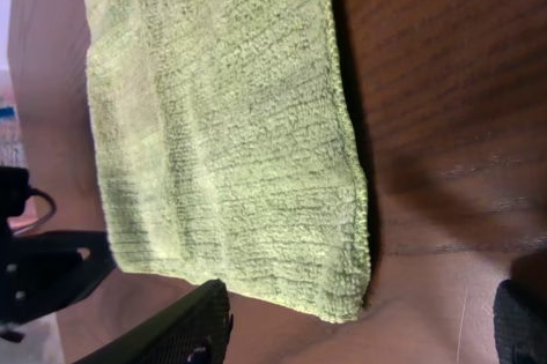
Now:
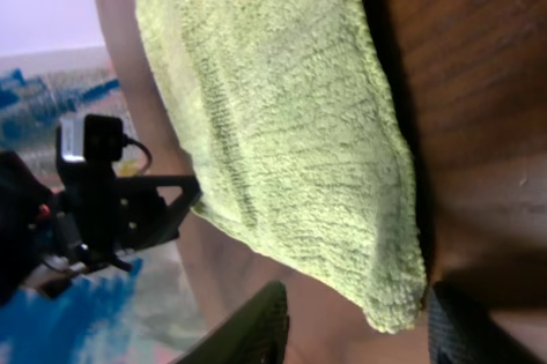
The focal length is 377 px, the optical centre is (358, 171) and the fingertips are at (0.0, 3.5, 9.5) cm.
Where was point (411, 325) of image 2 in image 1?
[355, 316]
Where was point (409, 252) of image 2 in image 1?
[361, 251]
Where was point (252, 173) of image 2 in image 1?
[213, 202]
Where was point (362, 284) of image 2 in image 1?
[314, 291]
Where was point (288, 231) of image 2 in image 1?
[242, 254]
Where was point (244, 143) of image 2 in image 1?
[210, 175]
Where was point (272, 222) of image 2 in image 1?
[228, 246]
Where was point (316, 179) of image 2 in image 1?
[280, 204]
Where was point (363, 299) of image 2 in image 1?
[314, 304]
